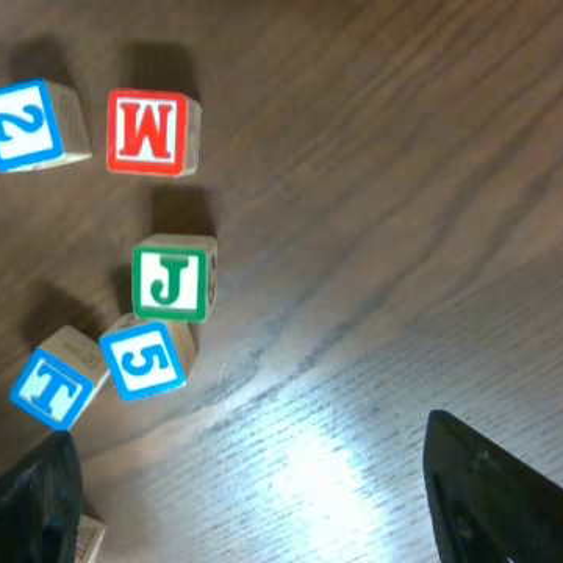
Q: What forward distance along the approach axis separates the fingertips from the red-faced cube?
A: 12.4 cm
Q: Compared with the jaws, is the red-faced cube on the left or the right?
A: Left
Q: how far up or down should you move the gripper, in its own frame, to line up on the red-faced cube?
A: Up 4.7 cm
